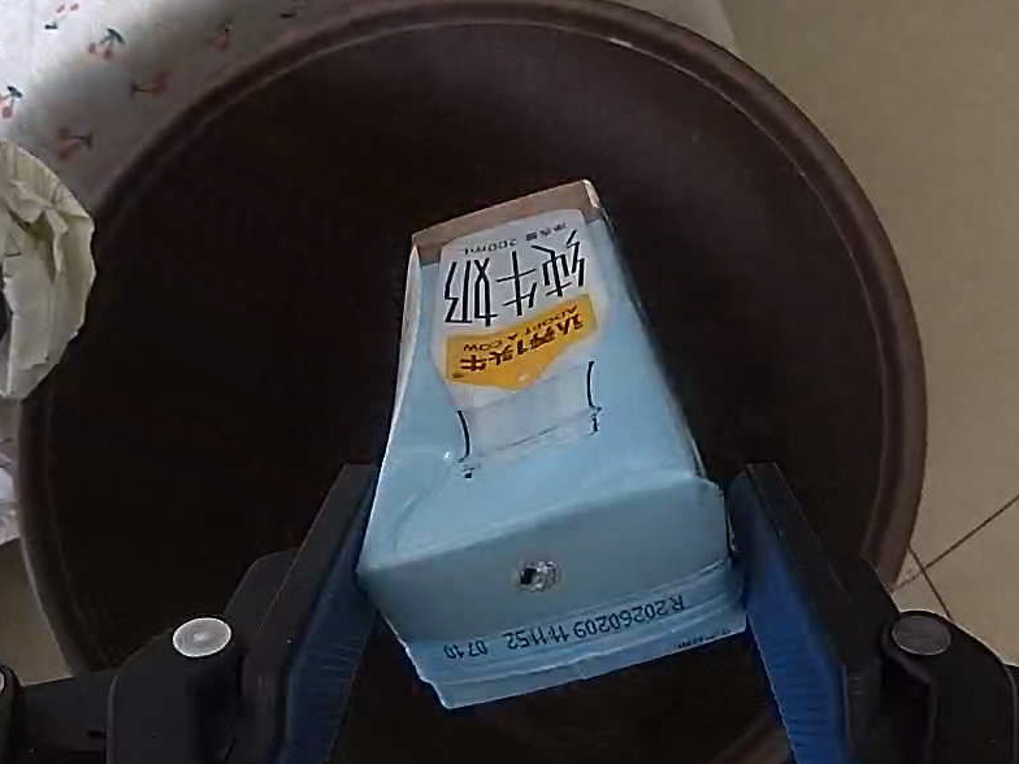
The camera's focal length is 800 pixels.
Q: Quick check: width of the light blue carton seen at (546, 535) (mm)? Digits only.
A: 43
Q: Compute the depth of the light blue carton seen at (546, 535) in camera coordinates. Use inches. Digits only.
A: 3.8
